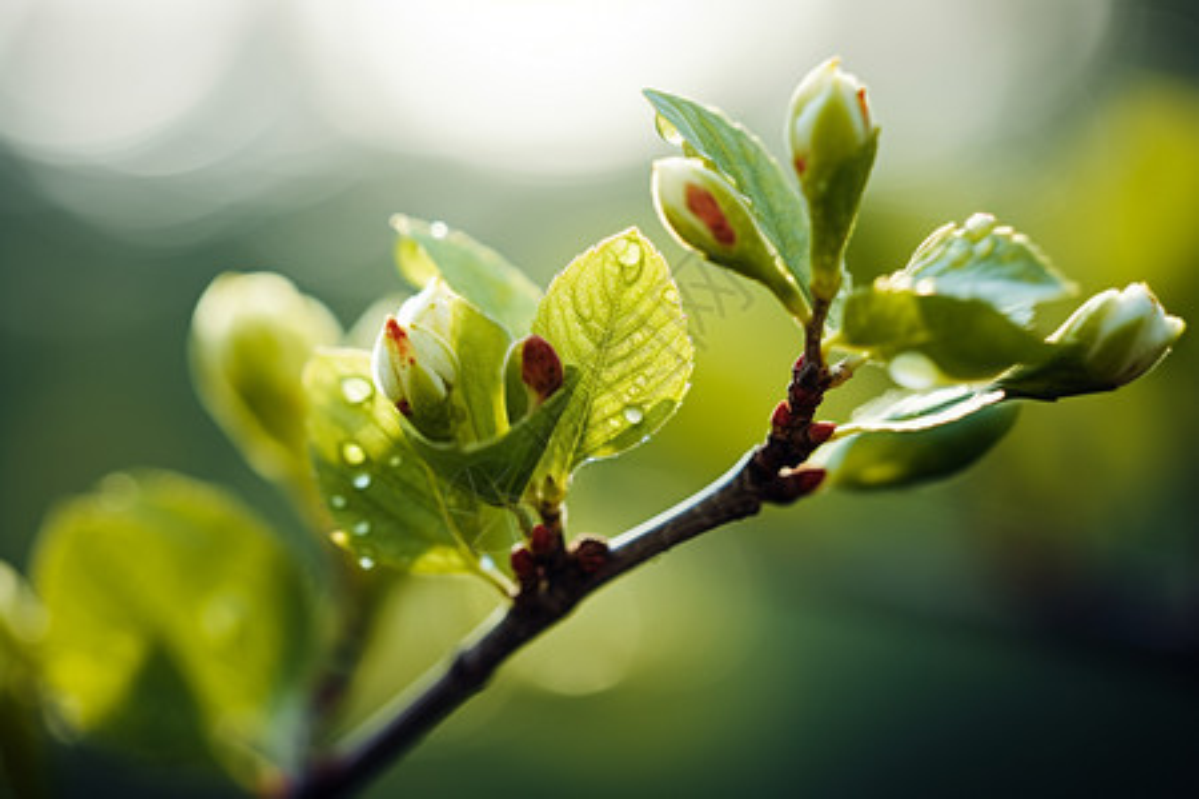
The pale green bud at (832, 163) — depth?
~0.114 m

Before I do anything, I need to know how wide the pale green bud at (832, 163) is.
~0.006 m

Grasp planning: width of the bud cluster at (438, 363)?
~0.015 m

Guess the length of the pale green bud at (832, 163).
~0.017 m

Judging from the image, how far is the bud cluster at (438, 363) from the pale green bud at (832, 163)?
~0.033 m

